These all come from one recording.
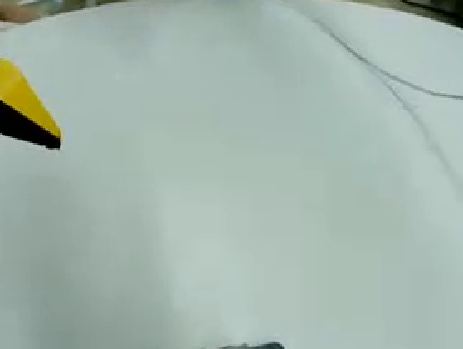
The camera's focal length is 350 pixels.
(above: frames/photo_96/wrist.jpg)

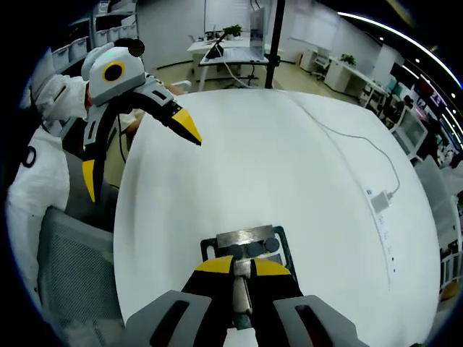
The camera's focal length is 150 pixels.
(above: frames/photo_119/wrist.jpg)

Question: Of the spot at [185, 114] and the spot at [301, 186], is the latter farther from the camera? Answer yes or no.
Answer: yes

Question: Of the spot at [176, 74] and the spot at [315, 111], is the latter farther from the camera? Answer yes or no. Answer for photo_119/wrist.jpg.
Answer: no

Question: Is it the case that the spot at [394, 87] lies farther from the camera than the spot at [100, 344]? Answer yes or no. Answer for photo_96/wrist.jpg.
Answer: yes

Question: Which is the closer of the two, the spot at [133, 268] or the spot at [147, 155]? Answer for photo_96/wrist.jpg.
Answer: spot at [133, 268]

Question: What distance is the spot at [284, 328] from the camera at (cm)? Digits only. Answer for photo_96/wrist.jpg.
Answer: 20.7

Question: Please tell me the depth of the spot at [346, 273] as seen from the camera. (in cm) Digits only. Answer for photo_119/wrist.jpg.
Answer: 20.1

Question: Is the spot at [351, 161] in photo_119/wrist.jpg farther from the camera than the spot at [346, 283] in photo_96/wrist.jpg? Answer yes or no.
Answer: yes

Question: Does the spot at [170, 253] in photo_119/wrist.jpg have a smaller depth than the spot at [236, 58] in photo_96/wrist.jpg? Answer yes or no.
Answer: yes

